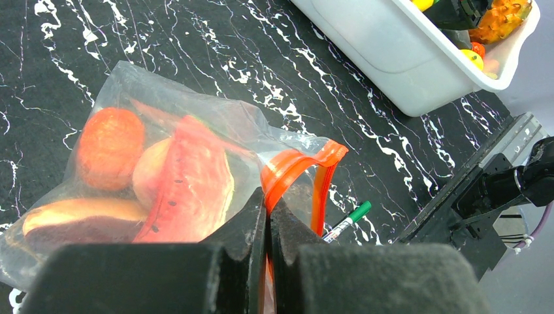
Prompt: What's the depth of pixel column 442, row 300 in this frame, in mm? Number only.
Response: 30

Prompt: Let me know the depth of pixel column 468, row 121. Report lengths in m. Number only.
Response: 0.561

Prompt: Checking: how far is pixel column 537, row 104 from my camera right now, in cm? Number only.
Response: 62.9

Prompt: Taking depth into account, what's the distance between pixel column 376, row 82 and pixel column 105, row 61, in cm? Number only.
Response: 40.6

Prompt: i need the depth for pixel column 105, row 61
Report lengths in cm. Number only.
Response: 34.5

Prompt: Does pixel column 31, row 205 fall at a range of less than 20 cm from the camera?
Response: No

